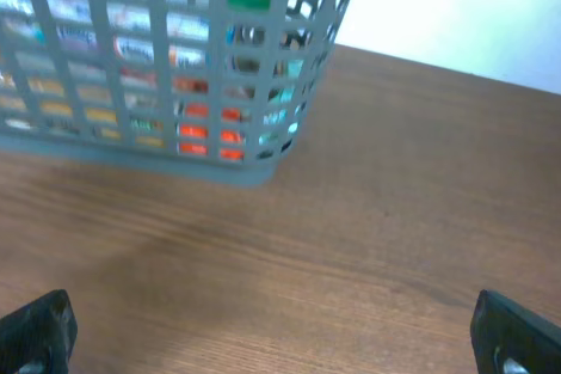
side shift to align with the basket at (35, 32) (cm) ... 16.3 left
up/down move to align with the basket (tool frame) (cm) ... 4.7 up
gripper approach distance the basket (cm) ... 20.1
